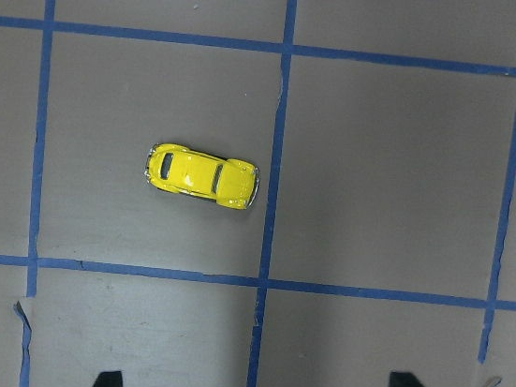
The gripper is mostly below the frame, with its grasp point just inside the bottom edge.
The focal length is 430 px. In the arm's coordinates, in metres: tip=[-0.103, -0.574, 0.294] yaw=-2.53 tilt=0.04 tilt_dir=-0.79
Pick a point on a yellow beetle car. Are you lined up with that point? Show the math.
Yellow beetle car: pixel (177, 169)
Spot straight below the gripper: (233, 262)
Gap right in the image ≈ -0.053 m
Gap up in the image ≈ 0.096 m
Image right, in the arm's axes = (cos(yaw), sin(yaw)) = (cos(-2.53), sin(-2.53)) = (-0.819, -0.574)
Image up, in the arm's axes = (-sin(yaw), cos(yaw)) = (0.574, -0.819)
Move = gap right * image right + gap up * image up = -0.053 * (-0.819, -0.574) + 0.096 * (0.574, -0.819) = (0.099, -0.048) m
Goal = tip + move = (-0.103, -0.574) + (0.099, -0.048) = (-0.004, -0.622) m
Length of the move = sqrt(0.099^2 + (-0.048)^2) = 0.110 m
Lined up (within 0.02 m)? 0.110 >= 0.02, so no
